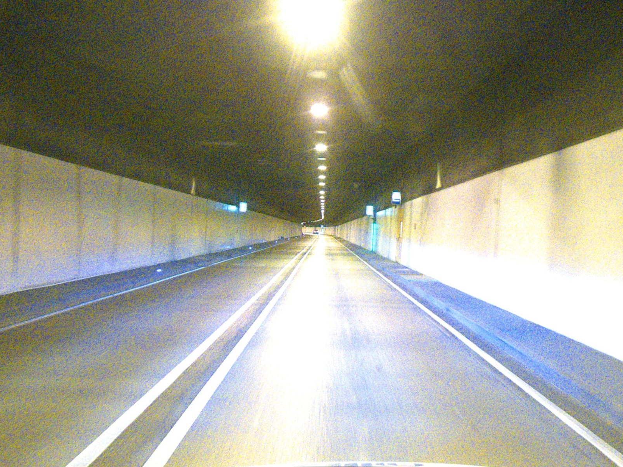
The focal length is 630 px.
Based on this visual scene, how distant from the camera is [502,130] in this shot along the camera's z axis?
40.9ft

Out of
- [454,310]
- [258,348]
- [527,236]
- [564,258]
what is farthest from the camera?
[454,310]

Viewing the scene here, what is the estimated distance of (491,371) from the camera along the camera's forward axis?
6.89 m

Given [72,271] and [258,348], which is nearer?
[258,348]

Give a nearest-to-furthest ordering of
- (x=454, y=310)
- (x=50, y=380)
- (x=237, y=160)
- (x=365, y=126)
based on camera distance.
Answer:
(x=50, y=380) → (x=454, y=310) → (x=365, y=126) → (x=237, y=160)

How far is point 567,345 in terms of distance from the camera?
25.5ft

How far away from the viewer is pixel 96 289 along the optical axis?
48.1 ft

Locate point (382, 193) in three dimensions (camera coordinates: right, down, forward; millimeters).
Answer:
(4392, -2377, 38642)

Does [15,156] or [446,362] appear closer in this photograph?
[446,362]

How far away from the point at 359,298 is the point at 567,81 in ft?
22.9

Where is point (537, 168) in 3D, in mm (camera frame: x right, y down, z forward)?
(3793, -1038, 10396)

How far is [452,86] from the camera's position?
15.2 m

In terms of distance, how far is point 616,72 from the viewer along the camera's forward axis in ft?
25.0

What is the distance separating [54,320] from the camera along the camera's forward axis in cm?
1060

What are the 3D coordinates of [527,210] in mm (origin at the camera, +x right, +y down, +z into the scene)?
(3772, -388, 10822)

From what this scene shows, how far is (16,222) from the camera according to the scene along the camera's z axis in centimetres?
1253

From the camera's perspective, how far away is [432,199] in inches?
810

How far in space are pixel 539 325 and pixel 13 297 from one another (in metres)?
9.61

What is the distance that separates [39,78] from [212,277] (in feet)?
27.8

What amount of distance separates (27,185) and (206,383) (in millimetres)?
8440

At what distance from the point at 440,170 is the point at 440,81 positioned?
5.03 m

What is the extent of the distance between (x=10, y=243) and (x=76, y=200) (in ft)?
10.8

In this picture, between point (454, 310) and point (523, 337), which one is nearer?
point (523, 337)
